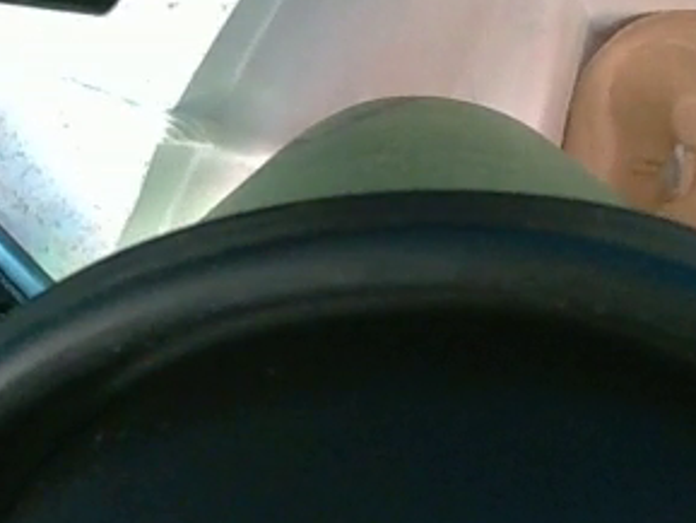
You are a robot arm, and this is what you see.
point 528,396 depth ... 2.3in
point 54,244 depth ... 17.8in
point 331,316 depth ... 2.4in
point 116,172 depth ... 17.3in
